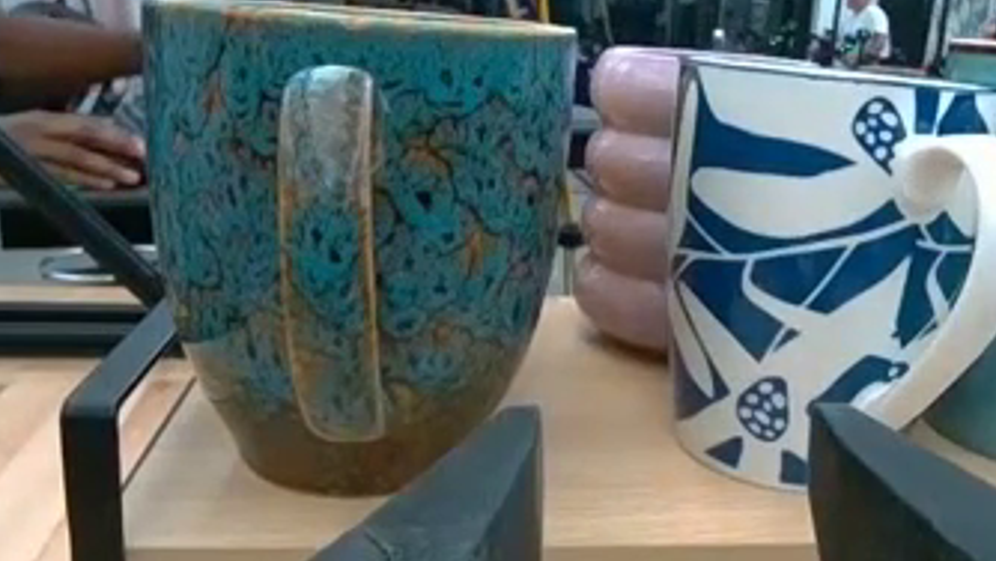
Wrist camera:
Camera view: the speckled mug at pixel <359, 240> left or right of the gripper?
left
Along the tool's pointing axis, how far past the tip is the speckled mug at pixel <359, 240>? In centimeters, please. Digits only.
8.2
